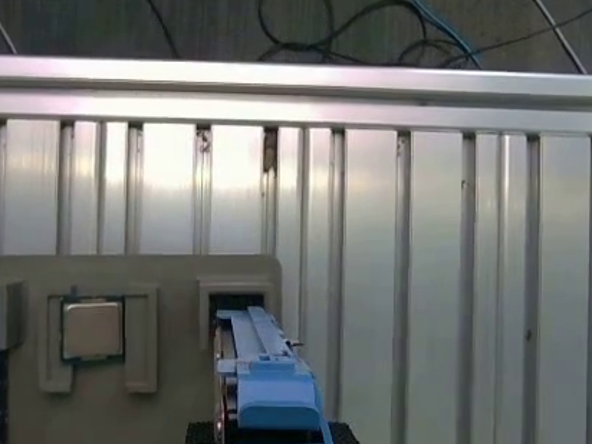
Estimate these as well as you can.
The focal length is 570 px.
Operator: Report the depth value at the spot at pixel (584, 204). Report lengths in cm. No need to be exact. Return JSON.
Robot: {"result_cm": 37}
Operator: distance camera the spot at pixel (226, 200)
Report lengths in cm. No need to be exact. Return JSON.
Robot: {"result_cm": 34}
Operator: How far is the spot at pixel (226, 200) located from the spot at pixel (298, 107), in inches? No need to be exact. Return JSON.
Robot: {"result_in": 3}
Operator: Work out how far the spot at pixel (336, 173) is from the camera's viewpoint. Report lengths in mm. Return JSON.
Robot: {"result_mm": 349}
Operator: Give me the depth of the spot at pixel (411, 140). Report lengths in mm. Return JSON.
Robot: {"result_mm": 354}
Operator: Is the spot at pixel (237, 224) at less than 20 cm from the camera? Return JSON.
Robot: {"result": false}
